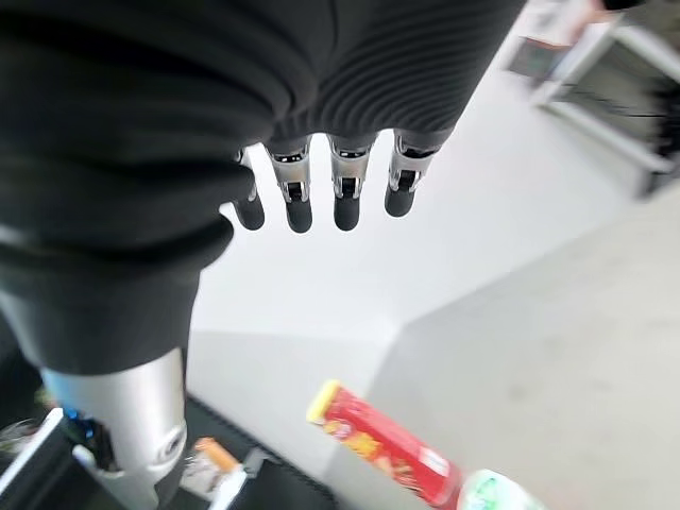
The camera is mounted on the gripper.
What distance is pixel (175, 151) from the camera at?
The depth is 5 centimetres.
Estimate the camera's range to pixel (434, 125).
I'd estimate 8 centimetres.
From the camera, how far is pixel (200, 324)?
107 centimetres.
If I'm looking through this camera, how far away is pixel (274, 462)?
I'd estimate 82 centimetres.
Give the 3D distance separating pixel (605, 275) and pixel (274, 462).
Somewhere around 77 centimetres.
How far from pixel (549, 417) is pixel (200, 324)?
Roughly 94 centimetres.
